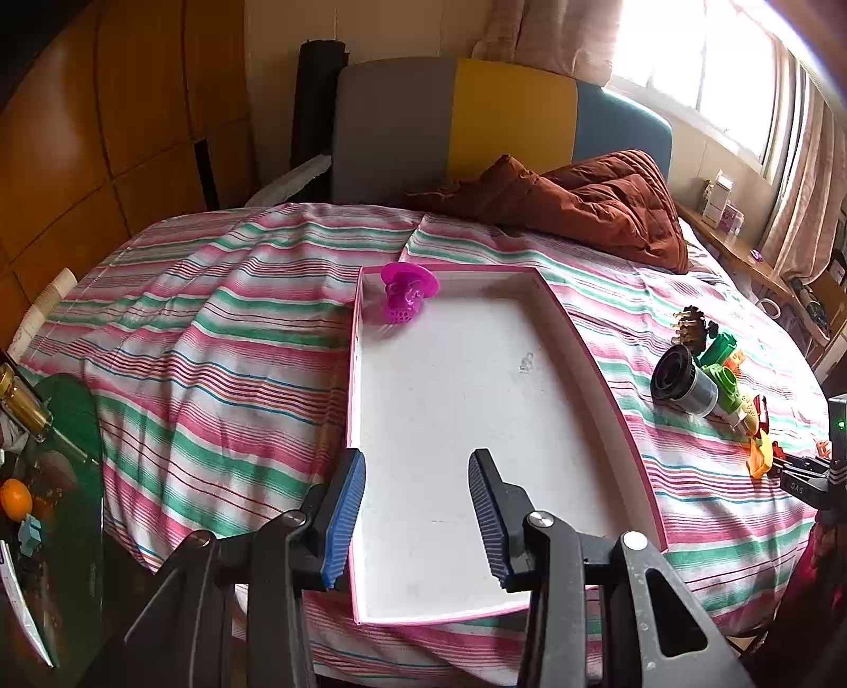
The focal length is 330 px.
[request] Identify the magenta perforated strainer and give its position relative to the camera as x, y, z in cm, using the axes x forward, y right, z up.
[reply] (28.0, -0.5, 7.6)
